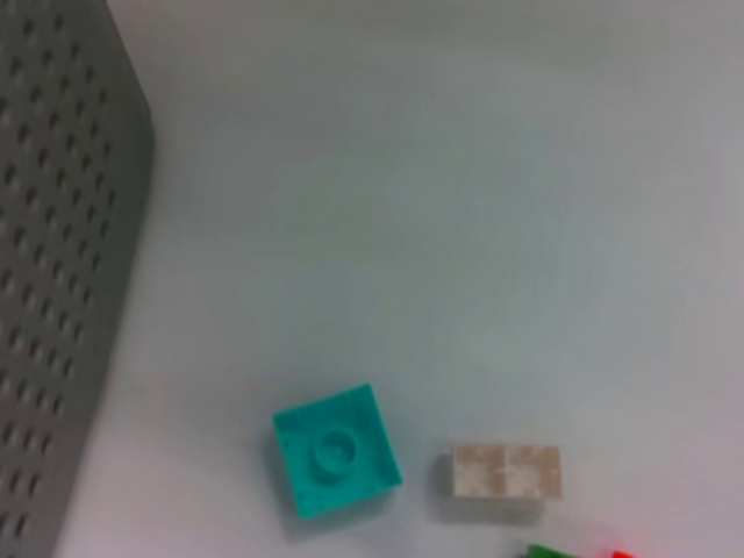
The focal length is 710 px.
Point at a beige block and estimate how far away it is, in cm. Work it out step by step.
Position in the image: (489, 471)
Edges: (452, 470), (560, 472)
Size in the image = sqrt((560 - 452)^2 + (472 - 470)^2) = 108 px
True size: about 3.1 cm
Distance = focal length * true size / size in the image = 710 * 3.1 / 108 = 20.4 cm
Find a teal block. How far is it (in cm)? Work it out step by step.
Position in the image: (340, 458)
Edges: (318, 401), (352, 503)
Size in the image = sqrt((352 - 318)^2 + (503 - 401)^2) = 108 px
True size: about 3.1 cm
Distance = focal length * true size / size in the image = 710 * 3.1 / 108 = 20.4 cm
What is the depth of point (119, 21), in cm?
26.9
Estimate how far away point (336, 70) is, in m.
0.26
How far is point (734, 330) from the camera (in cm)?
23.3
